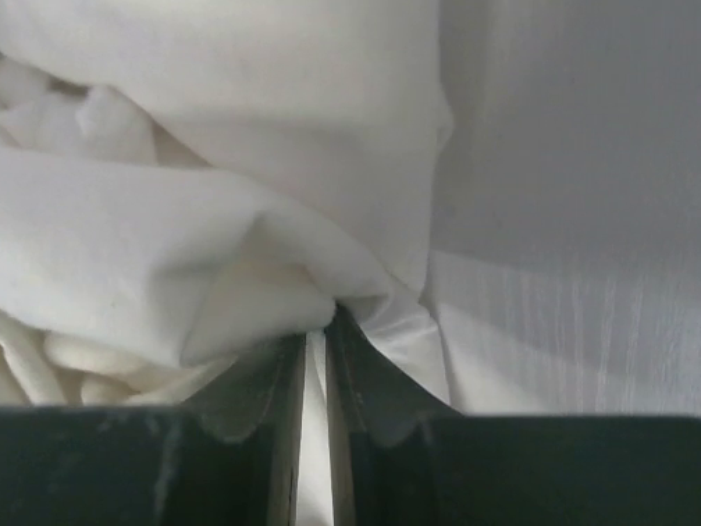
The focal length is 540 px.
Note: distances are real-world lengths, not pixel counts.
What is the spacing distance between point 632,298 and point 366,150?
0.196 ft

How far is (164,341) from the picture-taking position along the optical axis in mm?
107

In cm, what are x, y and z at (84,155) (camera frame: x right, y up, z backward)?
(-6.9, 2.8, -13.5)

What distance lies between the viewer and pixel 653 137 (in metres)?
0.086

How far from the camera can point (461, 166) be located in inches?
4.52

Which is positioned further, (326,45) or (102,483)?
(326,45)

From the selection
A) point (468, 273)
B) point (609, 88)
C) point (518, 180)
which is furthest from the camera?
point (468, 273)

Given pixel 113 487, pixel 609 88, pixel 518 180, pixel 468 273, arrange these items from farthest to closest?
1. pixel 468 273
2. pixel 518 180
3. pixel 609 88
4. pixel 113 487

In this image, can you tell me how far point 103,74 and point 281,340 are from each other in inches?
3.18

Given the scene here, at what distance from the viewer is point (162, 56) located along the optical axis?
11.8 centimetres

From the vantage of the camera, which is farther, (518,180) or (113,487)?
(518,180)

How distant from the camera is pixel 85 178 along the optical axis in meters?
0.115

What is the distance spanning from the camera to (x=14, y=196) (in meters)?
0.112

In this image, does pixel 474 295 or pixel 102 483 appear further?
pixel 474 295

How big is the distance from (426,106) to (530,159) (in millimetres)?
22

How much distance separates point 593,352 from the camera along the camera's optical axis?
0.120 meters

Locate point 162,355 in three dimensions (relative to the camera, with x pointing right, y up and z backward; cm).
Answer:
(-3.8, -1.9, -10.8)

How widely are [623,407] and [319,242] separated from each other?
7.6 centimetres

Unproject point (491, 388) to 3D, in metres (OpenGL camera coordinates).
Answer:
(0.038, -0.034, -0.150)

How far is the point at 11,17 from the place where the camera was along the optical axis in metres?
0.136

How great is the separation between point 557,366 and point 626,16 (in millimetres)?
78

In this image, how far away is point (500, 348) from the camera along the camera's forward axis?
5.48 inches
